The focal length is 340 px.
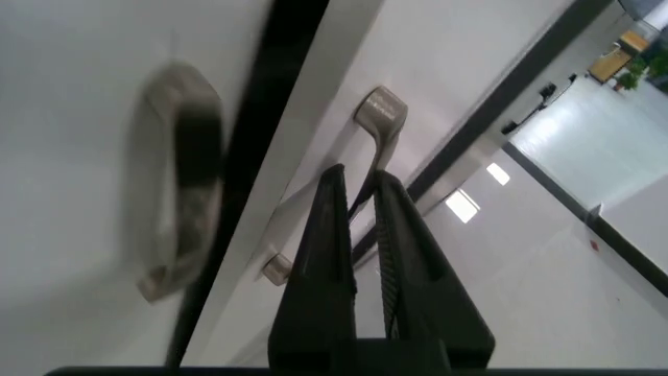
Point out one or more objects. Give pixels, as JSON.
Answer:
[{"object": "thin handle bar", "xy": [378, 115]}]

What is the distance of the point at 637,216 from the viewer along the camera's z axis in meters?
1.522

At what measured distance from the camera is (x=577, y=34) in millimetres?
412
